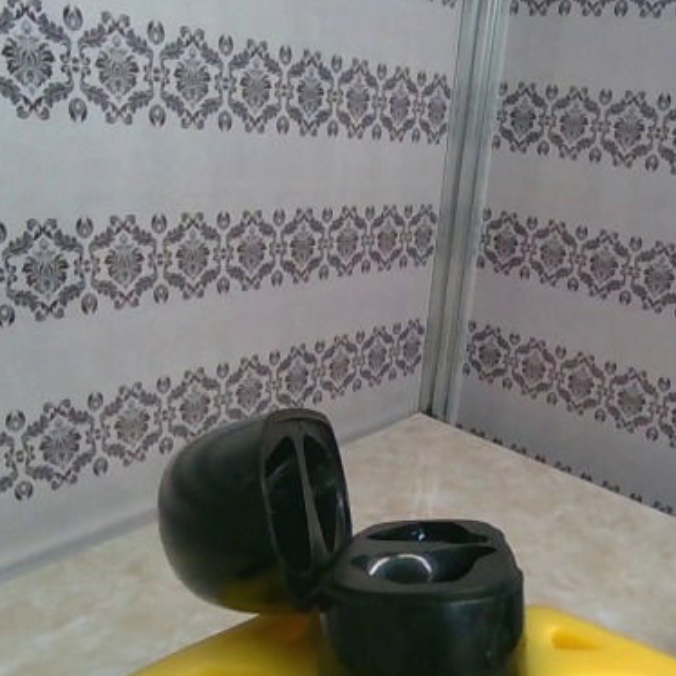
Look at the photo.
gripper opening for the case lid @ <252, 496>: 19 mm
